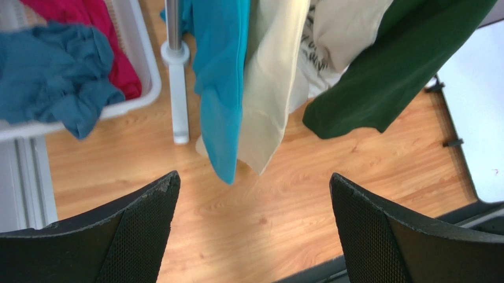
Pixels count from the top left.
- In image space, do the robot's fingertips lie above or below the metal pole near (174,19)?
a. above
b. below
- b
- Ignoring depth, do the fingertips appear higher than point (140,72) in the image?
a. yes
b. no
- b
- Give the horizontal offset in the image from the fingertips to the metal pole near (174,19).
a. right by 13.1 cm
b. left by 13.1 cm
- b
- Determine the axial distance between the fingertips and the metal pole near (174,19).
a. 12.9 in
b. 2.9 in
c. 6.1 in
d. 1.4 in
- a
